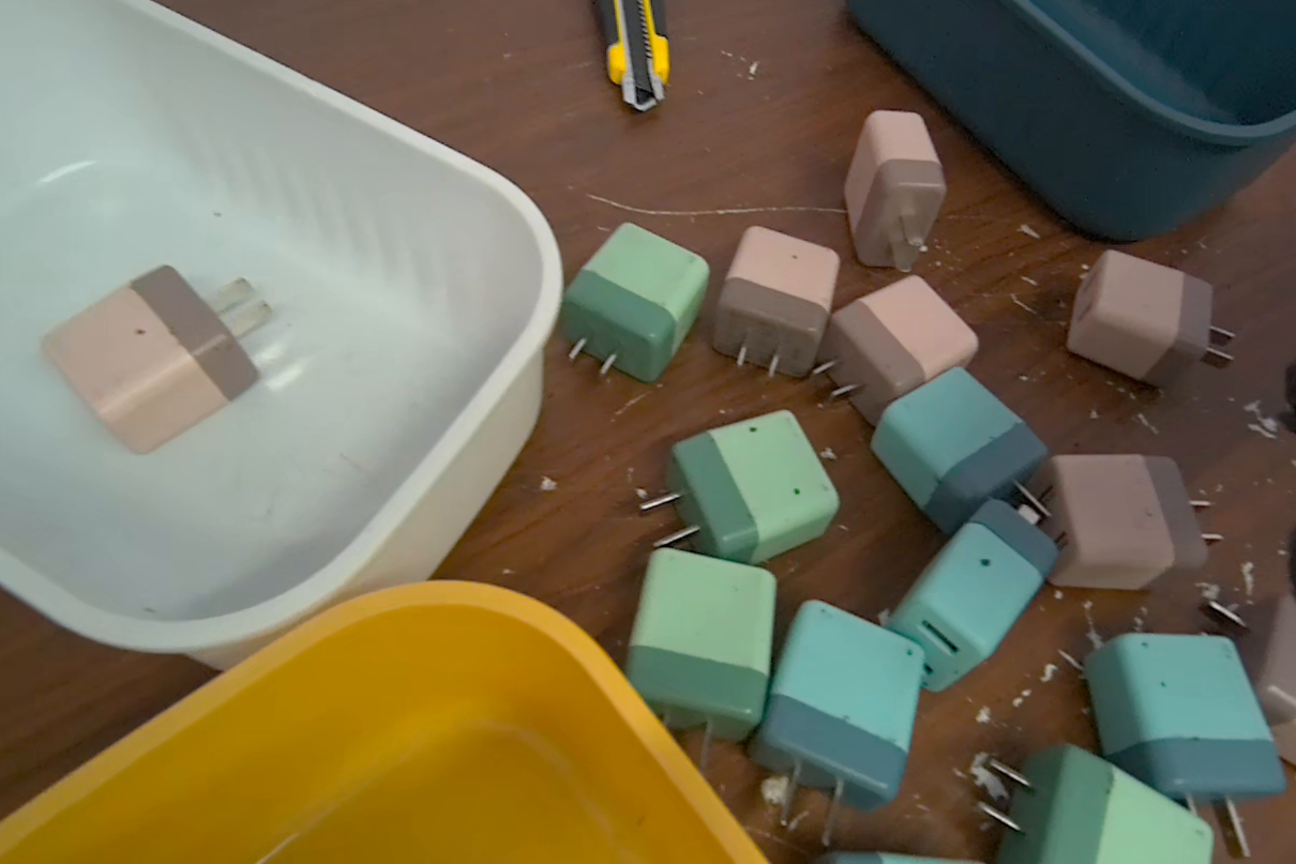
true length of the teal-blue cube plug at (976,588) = 51mm
